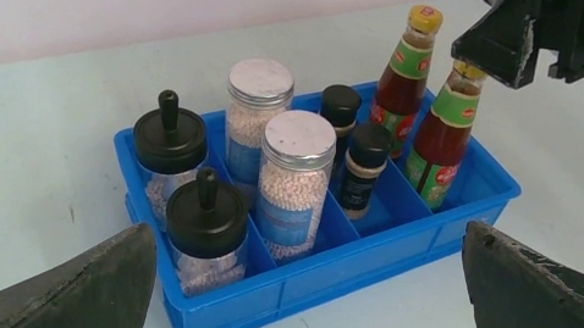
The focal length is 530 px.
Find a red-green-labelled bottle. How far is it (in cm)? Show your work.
Pixel: (403, 82)
Edges: (384, 73), (426, 87)
Span in the image = sqrt((426 - 384)**2 + (87 - 73)**2) = 44 px
Actual span ~ 4.5 cm
Distance = focal length * actual span / span in the image = 530 * 4.5 / 44 = 54.2 cm
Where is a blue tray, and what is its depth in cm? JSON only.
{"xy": [403, 237], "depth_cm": 45.9}
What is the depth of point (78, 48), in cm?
69.0
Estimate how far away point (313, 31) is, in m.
0.810
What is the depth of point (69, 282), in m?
0.097
